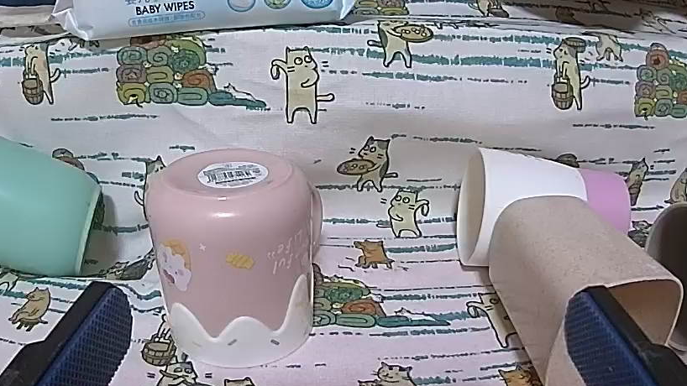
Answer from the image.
### Can you tell me if the pink cup at x=232, y=219 is too wide for a gripper that opens to 1.5 inches?
Yes

### Answer right or left: where is the pink cup at x=232, y=219 relative to the mint cup at x=27, y=204 in the photo?
right

### If the robot picked up the pink cup at x=232, y=219, which horizontal direction would it need to carry it to reach the brown paper cup at x=554, y=249?
right

